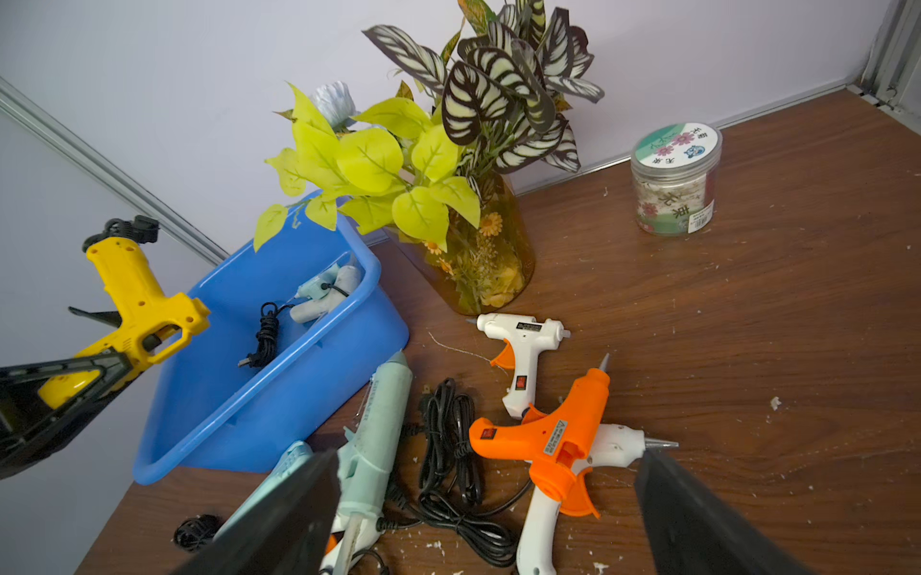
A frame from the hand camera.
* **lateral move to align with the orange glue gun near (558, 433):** right by 58 millimeters
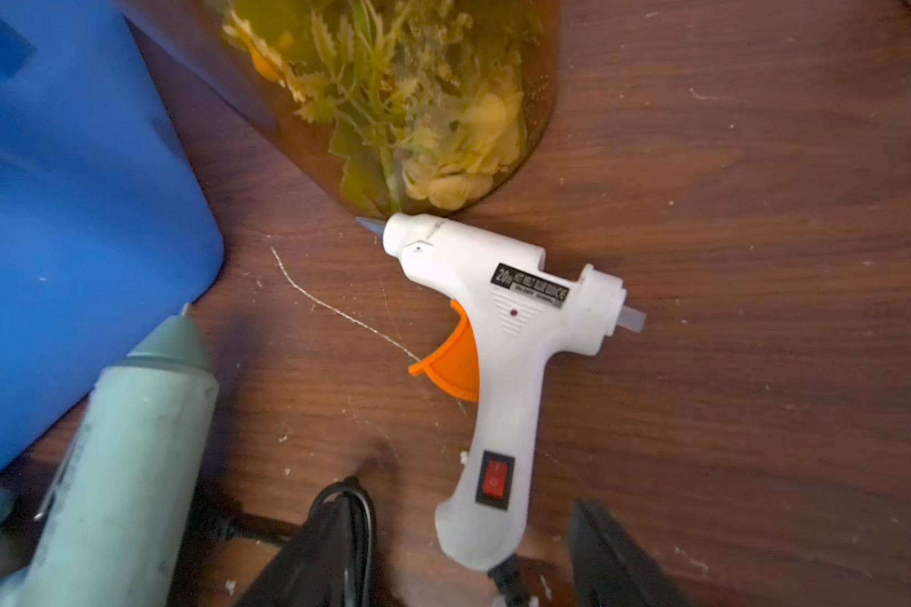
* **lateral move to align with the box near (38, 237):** left by 157 millimeters
